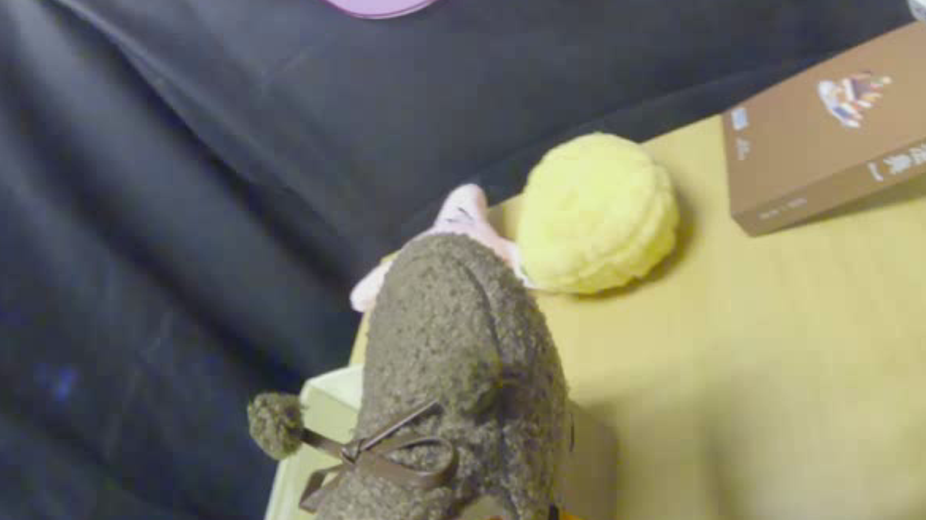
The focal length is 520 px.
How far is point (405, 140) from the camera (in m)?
0.74
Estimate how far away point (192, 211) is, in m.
0.71
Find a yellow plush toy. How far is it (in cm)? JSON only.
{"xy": [595, 238], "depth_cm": 43.0}
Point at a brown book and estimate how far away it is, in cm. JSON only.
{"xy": [820, 143], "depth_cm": 37.7}
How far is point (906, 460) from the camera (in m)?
0.28
